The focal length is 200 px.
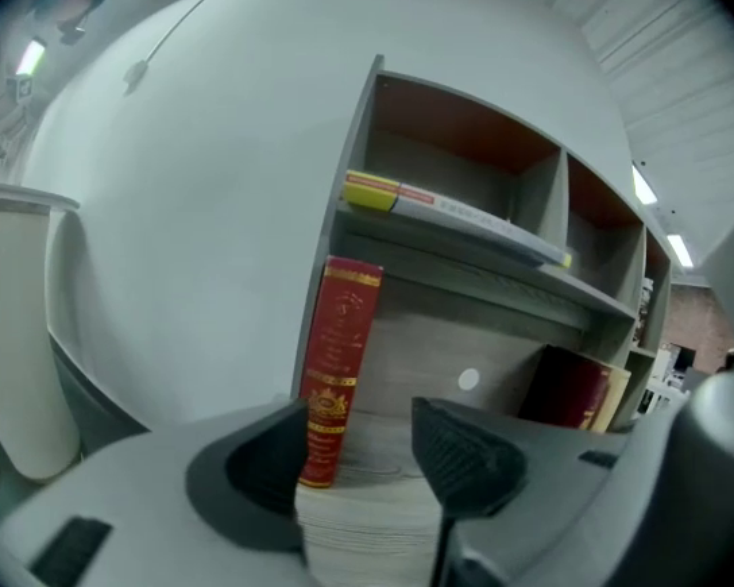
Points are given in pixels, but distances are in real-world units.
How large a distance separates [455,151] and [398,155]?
4.31 inches

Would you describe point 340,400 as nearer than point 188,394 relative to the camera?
Yes

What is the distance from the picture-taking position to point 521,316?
0.362 metres

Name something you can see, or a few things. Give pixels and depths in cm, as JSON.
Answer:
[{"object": "red book", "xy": [337, 362], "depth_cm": 17.6}]

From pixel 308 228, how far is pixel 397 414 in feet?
1.240

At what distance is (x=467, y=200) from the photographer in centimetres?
34.0

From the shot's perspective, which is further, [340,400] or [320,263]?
[320,263]

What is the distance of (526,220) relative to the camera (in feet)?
0.946

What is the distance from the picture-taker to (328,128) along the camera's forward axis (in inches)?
8.10

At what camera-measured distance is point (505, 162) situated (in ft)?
0.972

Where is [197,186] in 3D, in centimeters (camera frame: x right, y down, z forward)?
(-24.1, -15.4, 22.3)

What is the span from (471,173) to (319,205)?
12.14 inches

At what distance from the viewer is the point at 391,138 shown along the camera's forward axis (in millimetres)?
324

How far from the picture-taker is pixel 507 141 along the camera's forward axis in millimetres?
245

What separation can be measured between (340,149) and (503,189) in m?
0.330

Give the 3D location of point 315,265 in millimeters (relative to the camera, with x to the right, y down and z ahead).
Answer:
(-57, -32, 220)

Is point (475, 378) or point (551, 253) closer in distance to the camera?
point (551, 253)

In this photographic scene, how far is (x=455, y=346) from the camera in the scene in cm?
36.6
